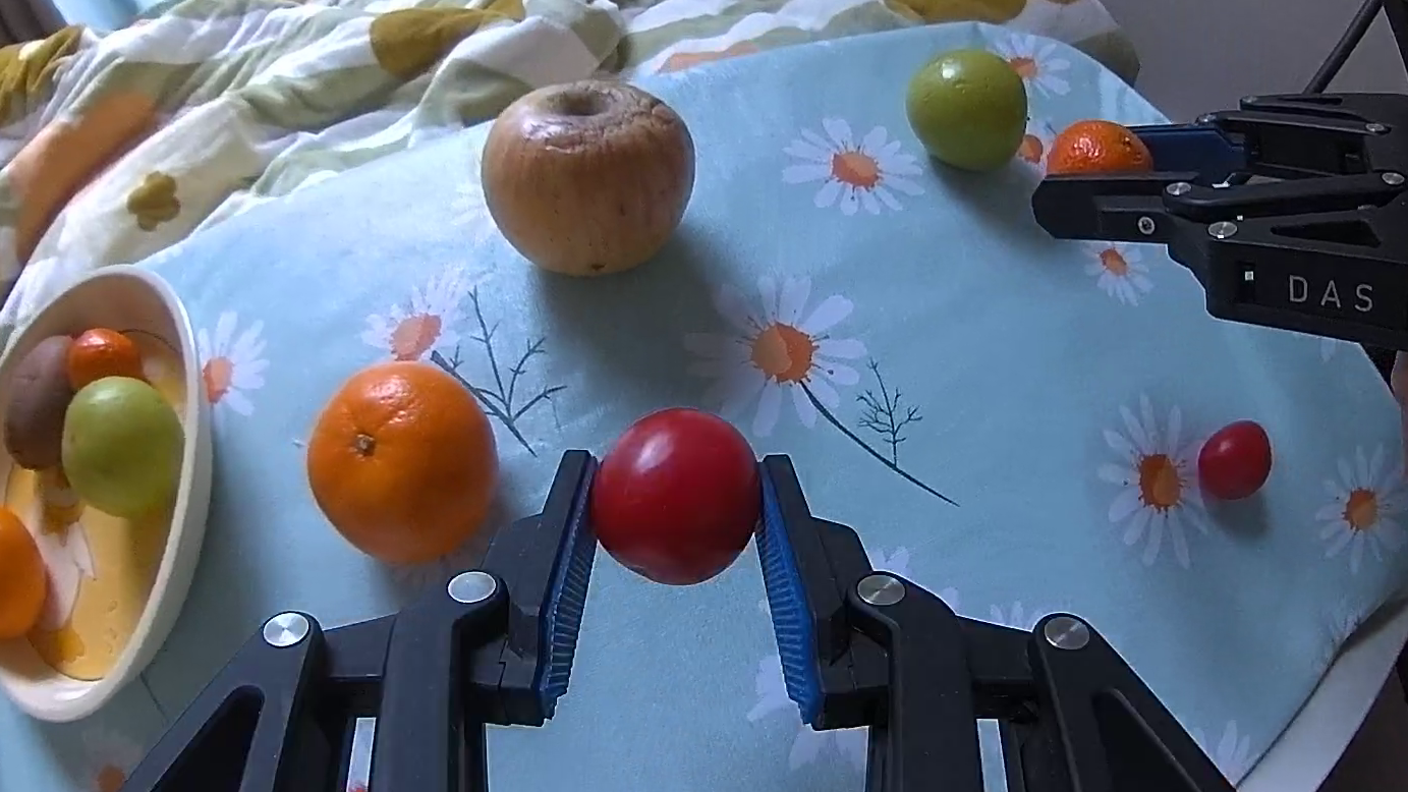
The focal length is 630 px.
Work out whether the daisy tablecloth located at (938, 321) or the large orange located at (403, 463) is the more distant one. The daisy tablecloth
Compute the depth of the wrinkled brown apple located at (588, 178) in camera coordinates. 18.3 cm
Could you tell me the width of the red tomato located at (675, 494)? 3.0 cm
Taking depth into account, what's the distance between the green apple located at (968, 109) and the red tomato located at (675, 494)? 20.6 cm
Given the red tomato located at (675, 494) and the cream bowl located at (179, 422), return the one closer to the camera. The red tomato
